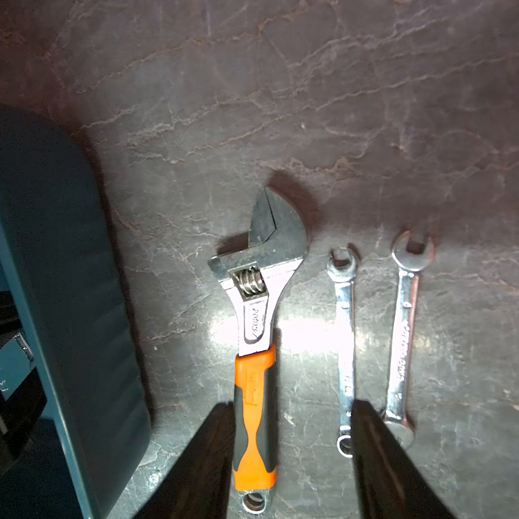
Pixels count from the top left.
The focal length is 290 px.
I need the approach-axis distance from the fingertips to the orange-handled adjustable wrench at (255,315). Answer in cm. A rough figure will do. Approximately 7 centimetres
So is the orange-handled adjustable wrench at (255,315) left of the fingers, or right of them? Left
